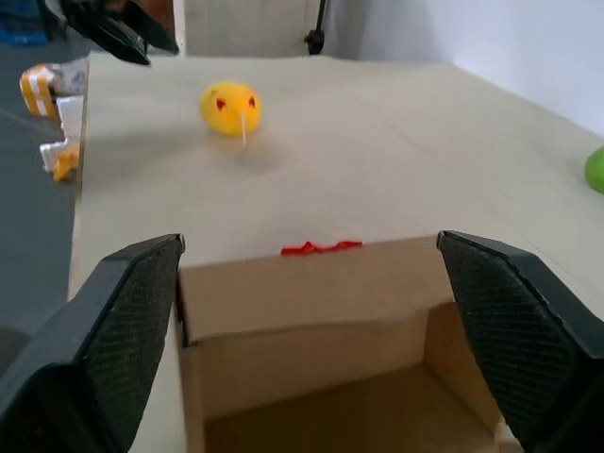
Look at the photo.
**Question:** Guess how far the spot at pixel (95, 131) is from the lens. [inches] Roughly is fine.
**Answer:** Around 18 in.

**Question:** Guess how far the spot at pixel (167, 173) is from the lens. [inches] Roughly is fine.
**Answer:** Around 16 in.

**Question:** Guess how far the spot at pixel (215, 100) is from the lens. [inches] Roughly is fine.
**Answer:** Around 16 in.

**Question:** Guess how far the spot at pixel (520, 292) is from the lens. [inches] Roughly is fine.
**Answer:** Around 3 in.

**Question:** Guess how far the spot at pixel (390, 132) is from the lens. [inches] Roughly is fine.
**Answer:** Around 22 in.

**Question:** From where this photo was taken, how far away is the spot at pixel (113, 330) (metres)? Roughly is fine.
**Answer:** 0.06 m.

